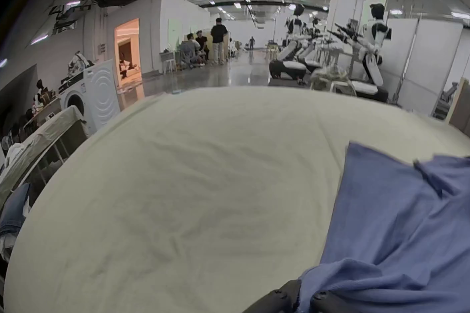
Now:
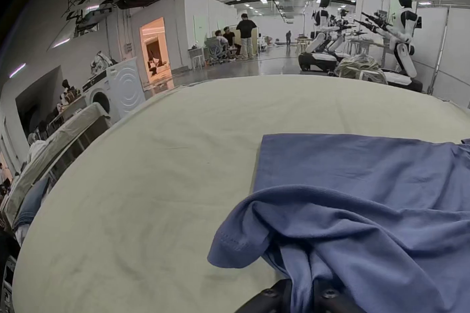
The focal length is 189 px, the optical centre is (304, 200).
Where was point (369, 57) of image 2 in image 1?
[339, 68]
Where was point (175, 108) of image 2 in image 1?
[168, 116]
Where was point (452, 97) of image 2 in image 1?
[416, 106]
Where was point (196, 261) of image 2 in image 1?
[239, 244]
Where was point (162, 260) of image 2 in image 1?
[206, 247]
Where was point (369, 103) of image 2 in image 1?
[345, 118]
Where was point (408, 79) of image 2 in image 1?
[375, 88]
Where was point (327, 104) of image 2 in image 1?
[310, 119]
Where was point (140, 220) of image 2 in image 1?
[171, 218]
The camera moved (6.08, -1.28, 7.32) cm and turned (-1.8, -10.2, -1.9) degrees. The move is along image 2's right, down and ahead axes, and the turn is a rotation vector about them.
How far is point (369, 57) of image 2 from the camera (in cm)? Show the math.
Match in image 1: (339, 68)
Lens distortion: too large to triangulate
Depth ≈ 112.0 cm
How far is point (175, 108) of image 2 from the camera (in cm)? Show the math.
Match in image 1: (168, 116)
Lens distortion: too large to triangulate
Depth ≈ 45.4 cm
